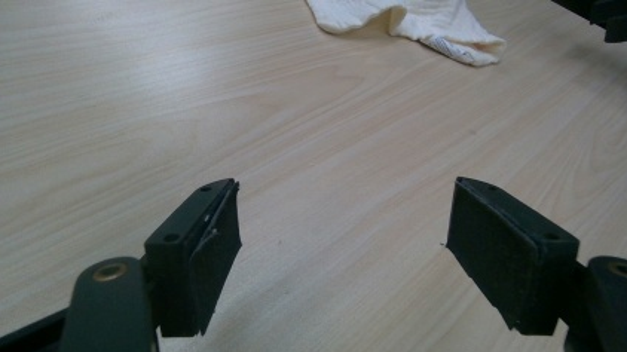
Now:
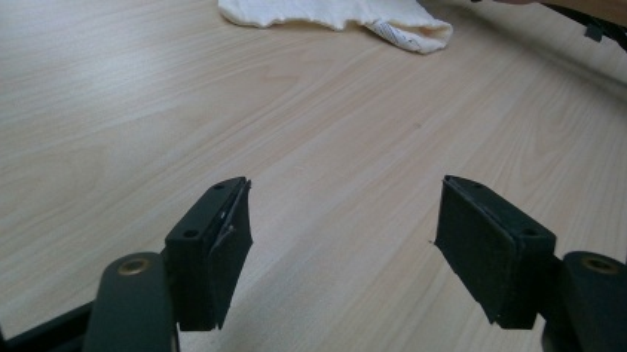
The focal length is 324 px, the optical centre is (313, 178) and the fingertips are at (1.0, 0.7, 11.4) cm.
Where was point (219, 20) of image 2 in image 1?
[301, 20]
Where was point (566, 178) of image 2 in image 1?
[622, 197]
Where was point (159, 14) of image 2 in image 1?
[241, 13]
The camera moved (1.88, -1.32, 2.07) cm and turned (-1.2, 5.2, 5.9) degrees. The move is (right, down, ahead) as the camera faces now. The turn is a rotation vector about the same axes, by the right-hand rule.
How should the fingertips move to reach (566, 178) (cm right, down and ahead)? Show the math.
In image 1: (622, 197)
Lens distortion: small
With the camera's turn undone = (622, 197) rotated by (1.2, -5.2, -5.9) degrees = (570, 161)
Disparity in y = 161 - 178 = -17 px
Pixels from centre = 161 - 178 = -17 px
Depth = (focal length * move down - pixels from centre * move ahead) / disparity = (324 * (-1.32) - (-17) * 2.07) / (-17) = (-427.68 - (-35.19)) / (-17) = -392.49 / (-17) = 23.1 cm
Right of the camera ≈ 18.3 cm
Down from the camera ≈ 0.0 cm
From the fingertips = (right, down, depth) - fingertips = (18.3, 0.0, 23.1) - (1.0, 0.7, 11.4) = (17.3, -0.7, 11.7) cm
Would closing now pinch that exact spot? no
